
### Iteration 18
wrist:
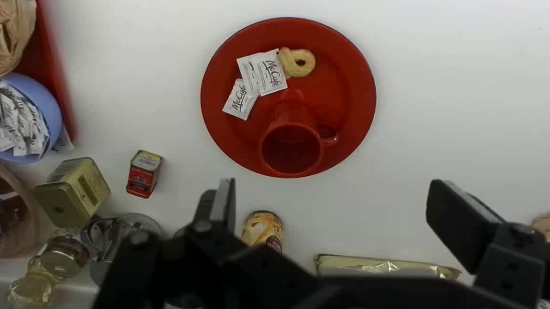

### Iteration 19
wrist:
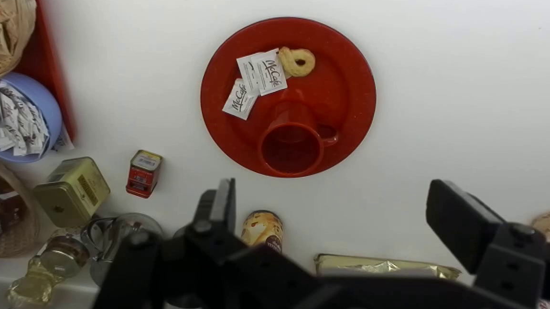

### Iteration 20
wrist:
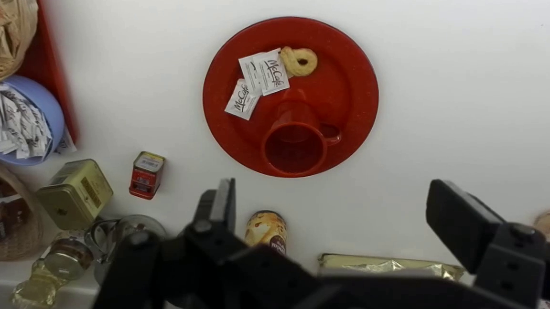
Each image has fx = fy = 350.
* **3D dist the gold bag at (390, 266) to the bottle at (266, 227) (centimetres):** 27.1
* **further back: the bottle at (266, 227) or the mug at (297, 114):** bottle
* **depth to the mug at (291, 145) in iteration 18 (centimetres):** 52.0
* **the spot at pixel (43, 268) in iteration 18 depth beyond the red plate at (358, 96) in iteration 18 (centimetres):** 14.2
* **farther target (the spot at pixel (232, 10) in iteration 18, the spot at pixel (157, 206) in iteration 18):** spot at pixel (157, 206) in iteration 18
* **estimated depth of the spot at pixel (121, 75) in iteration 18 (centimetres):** 51.3
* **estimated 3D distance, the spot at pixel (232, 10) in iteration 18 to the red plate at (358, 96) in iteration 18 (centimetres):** 20.5
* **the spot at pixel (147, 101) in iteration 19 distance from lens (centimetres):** 53.4
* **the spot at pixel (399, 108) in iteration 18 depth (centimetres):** 51.0
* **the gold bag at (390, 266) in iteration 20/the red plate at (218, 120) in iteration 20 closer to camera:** red plate
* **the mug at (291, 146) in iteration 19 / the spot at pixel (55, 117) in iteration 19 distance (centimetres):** 35.5
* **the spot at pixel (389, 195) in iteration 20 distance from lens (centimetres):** 60.3
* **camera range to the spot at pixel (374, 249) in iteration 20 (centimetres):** 67.4
